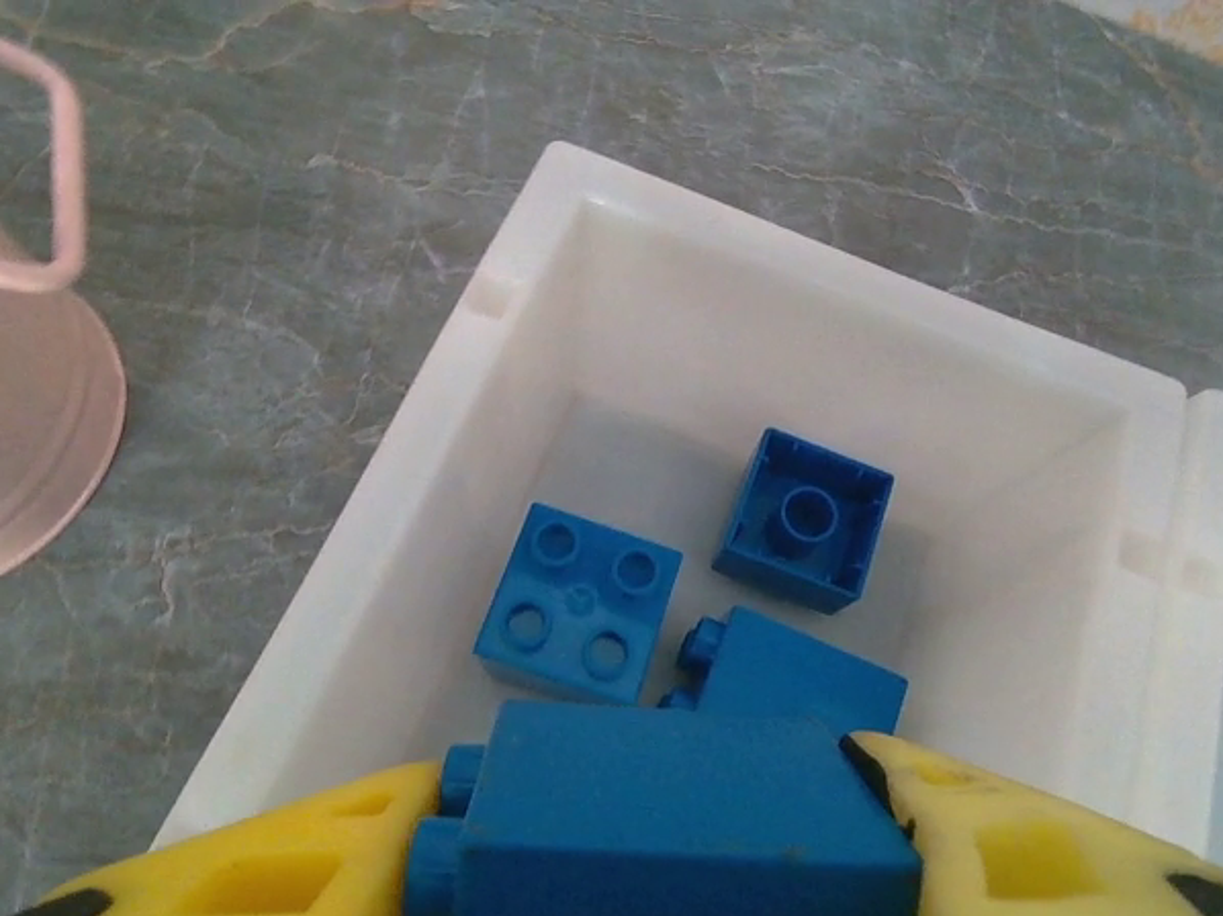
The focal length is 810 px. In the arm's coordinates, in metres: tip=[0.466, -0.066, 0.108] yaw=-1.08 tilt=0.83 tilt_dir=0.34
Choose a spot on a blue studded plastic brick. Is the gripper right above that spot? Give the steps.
Blue studded plastic brick: pixel (569, 632)
Spot straight below the gripper: (654, 790)
Error right in the picture ≈ -0.009 m
Error up in the picture ≈ 0.028 m
Picture right, in the arm's axes = (cos(yaw), sin(yaw)) = (cos(-1.08), sin(-1.08)) = (0.471, -0.882)
Picture up, in the arm's axes = (-sin(yaw), cos(yaw)) = (0.882, 0.471)
Move = error right × picture right + error up × picture up = -0.009 × (0.471, -0.882) + 0.028 × (0.882, 0.471) = (0.020, 0.021) m
Target = tip + move = (0.466, -0.066) + (0.020, 0.021) = (0.486, -0.045) m
Distance to move = √(0.020² + 0.021²) = 0.029 m
Lined up (within 0.02 m)? 0.029 ≥ 0.02, so no
